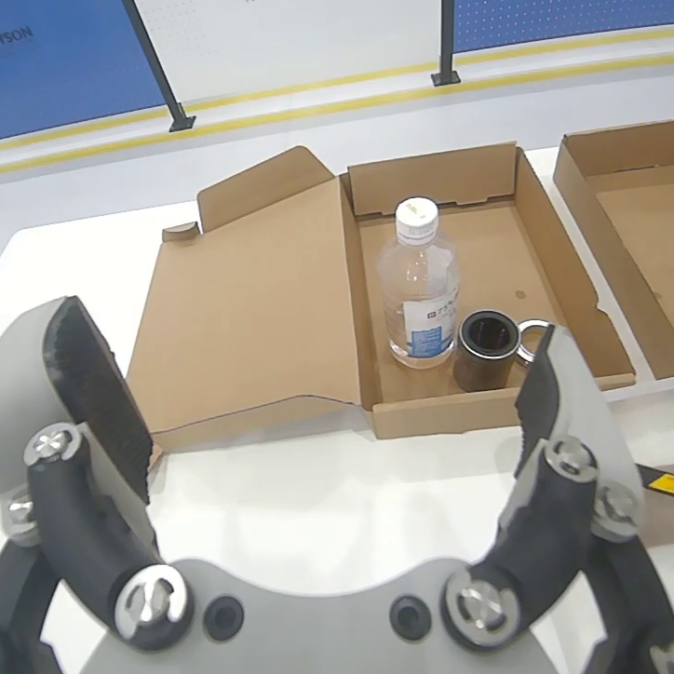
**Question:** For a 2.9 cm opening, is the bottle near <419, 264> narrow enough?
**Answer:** No

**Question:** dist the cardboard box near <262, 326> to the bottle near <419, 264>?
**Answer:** Close to 18.8 cm.

